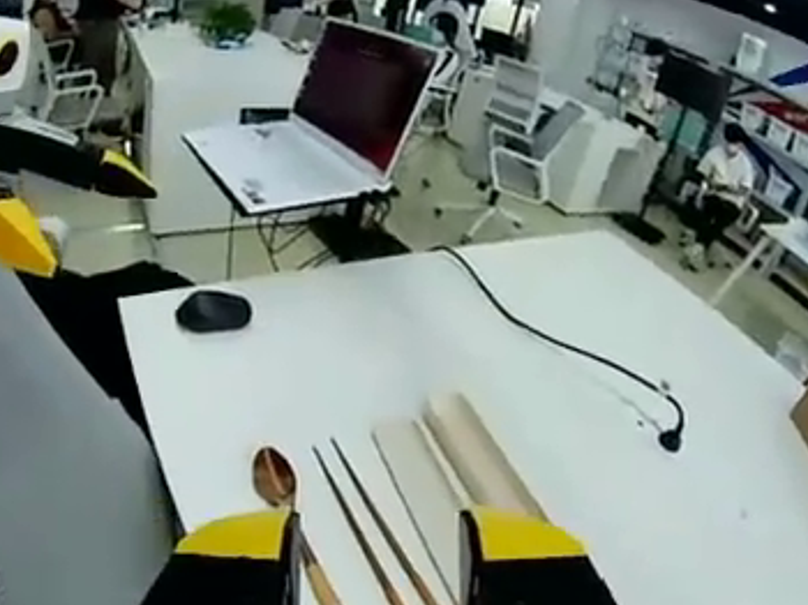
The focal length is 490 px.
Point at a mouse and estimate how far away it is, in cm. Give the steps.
Pixel: (213, 310)
Endpoints: (176, 312), (250, 312)
Apparent span = 250 - 176 = 74 px
True span ≈ 9.7 cm
Depth = focal length × true span / apparent span = 490 × 9.7 / 74 = 64.2 cm
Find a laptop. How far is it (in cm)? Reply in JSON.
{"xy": [361, 95], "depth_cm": 83.1}
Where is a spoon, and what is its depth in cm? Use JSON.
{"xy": [275, 476], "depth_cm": 42.9}
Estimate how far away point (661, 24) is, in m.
4.410
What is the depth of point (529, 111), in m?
3.486
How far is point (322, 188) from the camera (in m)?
0.756
